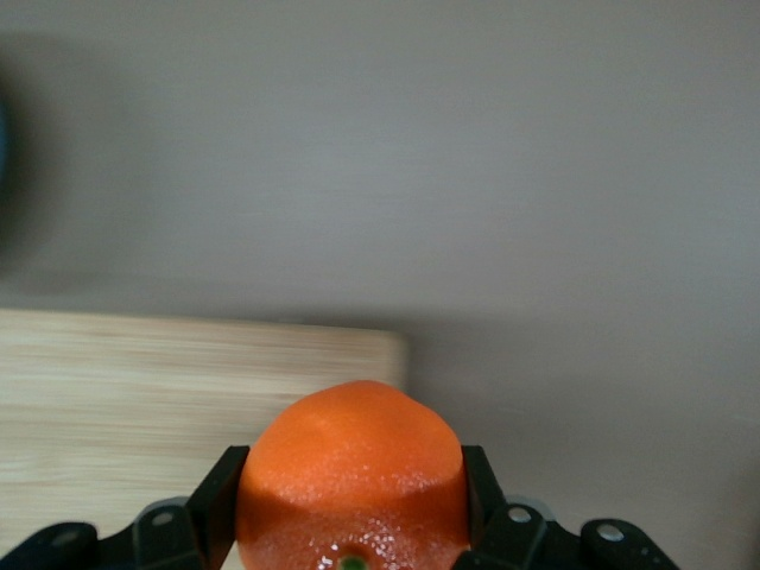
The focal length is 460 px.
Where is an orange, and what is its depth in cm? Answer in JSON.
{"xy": [352, 481], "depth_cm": 12.5}
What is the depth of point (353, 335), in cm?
24.4
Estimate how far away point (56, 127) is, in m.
0.24
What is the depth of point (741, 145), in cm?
26.0
